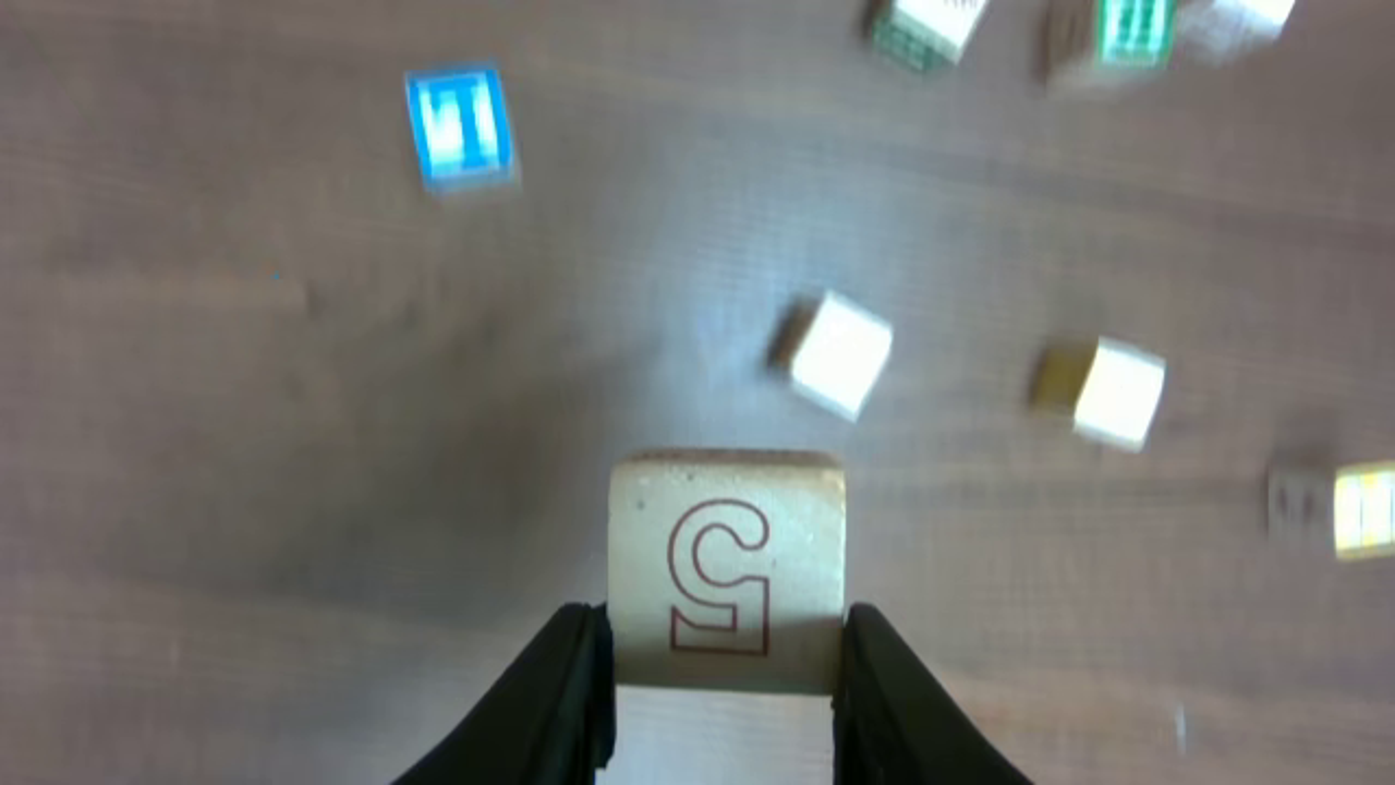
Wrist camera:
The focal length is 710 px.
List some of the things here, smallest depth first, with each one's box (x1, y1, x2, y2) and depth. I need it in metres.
1. blue block: [405, 65, 514, 190]; 0.235 m
2. white block: [787, 292, 894, 421]; 0.264 m
3. white block: [1075, 340, 1166, 451]; 0.278 m
4. white block: [1269, 462, 1395, 560]; 0.294 m

